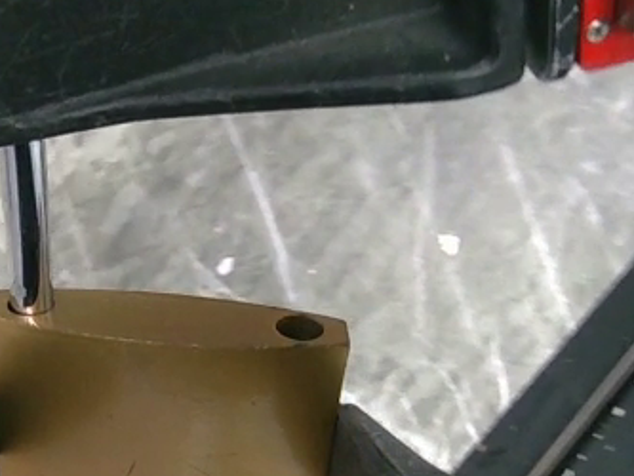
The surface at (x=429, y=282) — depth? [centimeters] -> 34.4
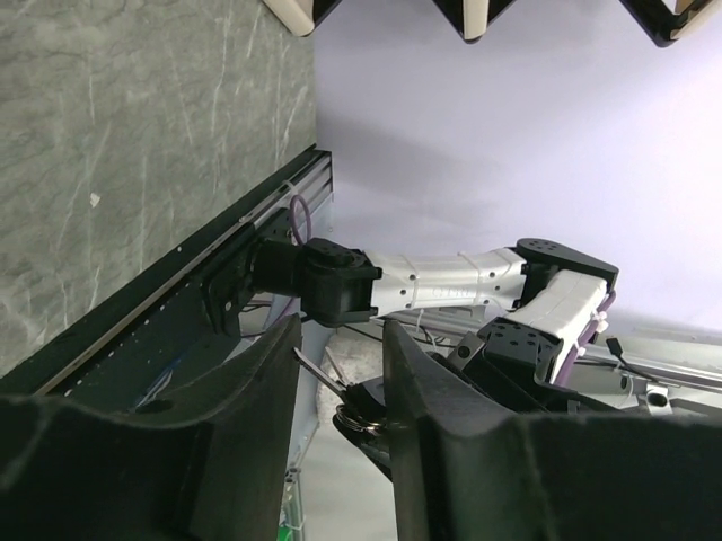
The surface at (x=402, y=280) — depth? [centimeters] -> 47.6
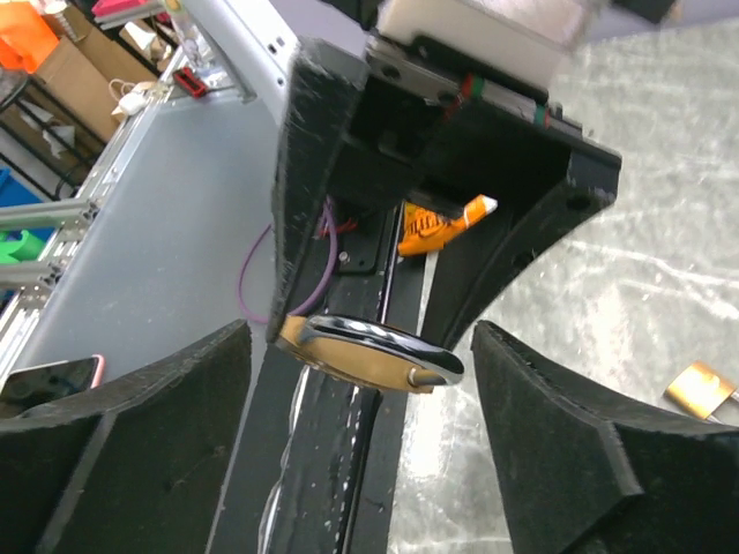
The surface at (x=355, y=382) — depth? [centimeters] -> 18.7
